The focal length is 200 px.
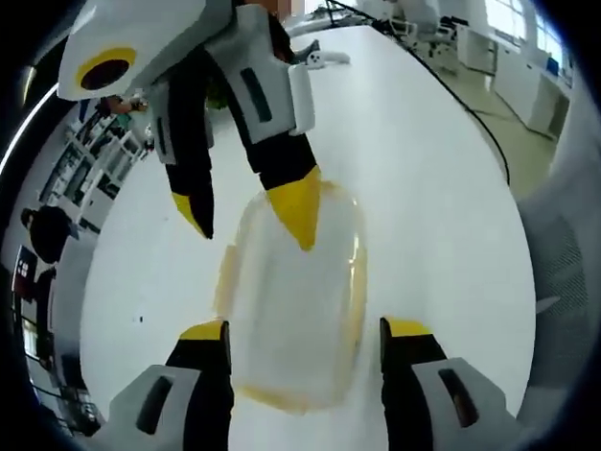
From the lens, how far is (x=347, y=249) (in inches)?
8.41

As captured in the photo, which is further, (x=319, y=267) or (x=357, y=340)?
(x=319, y=267)

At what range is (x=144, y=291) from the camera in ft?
0.934

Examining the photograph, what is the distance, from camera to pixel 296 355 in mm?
176

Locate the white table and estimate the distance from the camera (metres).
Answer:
[425,178], 0.222 metres

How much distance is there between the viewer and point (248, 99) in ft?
0.226

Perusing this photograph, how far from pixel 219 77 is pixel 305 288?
19.7 centimetres

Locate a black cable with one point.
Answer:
(483, 125)

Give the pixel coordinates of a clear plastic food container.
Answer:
[294,303]

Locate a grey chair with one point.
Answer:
(567,273)

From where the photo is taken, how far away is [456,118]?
0.251 meters

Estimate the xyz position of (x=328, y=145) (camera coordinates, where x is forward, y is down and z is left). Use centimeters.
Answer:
(30.0, -12.5, -4.3)

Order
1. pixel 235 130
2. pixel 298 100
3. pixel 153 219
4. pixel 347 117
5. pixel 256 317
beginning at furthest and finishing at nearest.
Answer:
1. pixel 235 130
2. pixel 153 219
3. pixel 347 117
4. pixel 256 317
5. pixel 298 100

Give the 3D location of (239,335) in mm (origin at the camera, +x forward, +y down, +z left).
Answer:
(202, 126, 71)

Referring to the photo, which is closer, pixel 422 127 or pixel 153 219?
pixel 422 127

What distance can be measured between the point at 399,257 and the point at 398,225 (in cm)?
3.8

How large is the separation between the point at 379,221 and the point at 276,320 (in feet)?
0.514

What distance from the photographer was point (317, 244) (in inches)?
8.98

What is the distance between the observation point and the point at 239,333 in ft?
0.669

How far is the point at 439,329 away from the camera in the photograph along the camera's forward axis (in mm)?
143

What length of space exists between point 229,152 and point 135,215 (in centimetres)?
33.9
